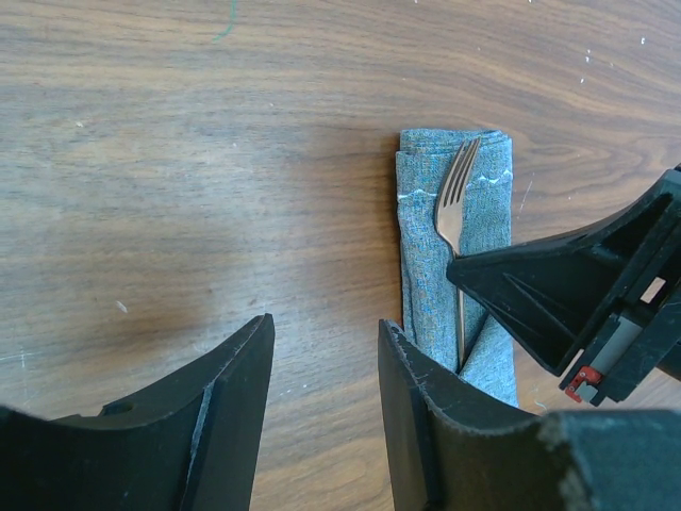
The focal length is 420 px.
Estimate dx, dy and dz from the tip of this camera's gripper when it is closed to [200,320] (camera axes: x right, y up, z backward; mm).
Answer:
(-64, -6, -54)

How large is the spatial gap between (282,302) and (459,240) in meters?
0.11

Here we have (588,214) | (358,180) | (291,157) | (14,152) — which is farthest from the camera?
(588,214)

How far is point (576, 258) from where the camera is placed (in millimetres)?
187

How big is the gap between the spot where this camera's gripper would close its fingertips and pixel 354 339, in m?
0.10

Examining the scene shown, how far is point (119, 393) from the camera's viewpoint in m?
0.19

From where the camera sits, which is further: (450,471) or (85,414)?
(85,414)

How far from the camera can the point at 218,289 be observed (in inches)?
8.11

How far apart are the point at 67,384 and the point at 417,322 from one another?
0.18 m

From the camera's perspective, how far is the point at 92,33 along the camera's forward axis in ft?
0.56

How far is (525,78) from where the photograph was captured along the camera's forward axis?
1.009 ft

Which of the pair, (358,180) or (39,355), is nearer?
(39,355)

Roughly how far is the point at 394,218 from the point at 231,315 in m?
0.11

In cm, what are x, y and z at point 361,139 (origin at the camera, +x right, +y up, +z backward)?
(0.8, 6.9, -24.0)

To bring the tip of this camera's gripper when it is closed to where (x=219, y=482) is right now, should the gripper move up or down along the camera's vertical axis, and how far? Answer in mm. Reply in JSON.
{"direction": "down", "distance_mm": 21}

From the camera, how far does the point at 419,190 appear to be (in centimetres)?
22.9

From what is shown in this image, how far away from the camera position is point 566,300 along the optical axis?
196 millimetres

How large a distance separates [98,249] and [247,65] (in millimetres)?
111

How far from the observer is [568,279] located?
19.3 cm

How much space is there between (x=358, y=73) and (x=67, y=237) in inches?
6.65

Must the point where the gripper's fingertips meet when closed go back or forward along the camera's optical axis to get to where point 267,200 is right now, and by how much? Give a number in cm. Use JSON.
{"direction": "forward", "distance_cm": 6.7}

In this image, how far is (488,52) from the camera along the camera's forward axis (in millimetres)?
286

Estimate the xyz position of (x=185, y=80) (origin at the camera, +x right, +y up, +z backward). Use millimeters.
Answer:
(-75, 82, -190)

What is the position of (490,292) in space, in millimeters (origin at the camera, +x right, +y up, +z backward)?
(78, -18, -227)

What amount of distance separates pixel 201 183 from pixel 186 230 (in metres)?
0.02

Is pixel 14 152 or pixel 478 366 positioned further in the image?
pixel 478 366

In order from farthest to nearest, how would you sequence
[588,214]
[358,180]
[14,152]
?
[588,214]
[358,180]
[14,152]
